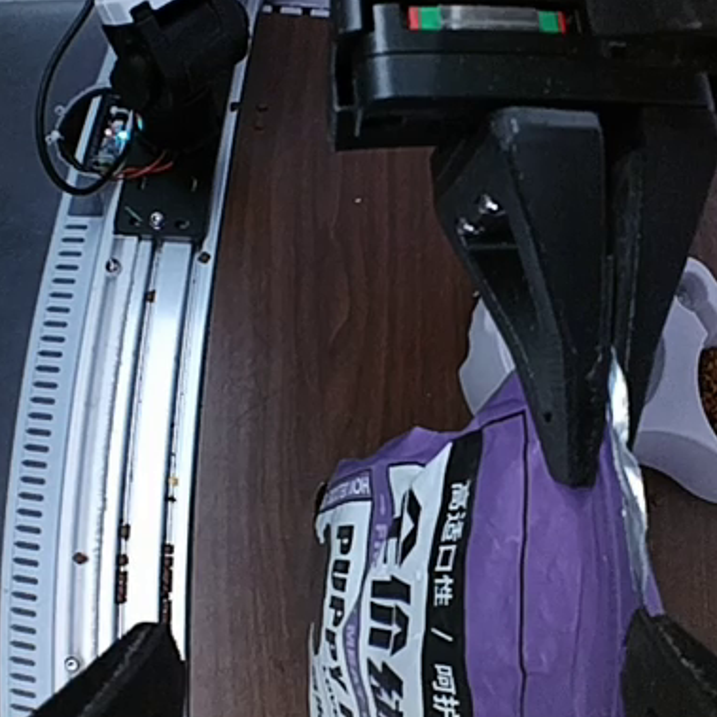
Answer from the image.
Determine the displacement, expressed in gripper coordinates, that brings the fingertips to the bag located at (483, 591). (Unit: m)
In the gripper frame, the offset from the fingertips to the bag located at (483, 591) is 0.021 m right, 0.036 m down and 0.048 m forward.
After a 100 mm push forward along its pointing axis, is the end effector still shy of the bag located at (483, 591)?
no
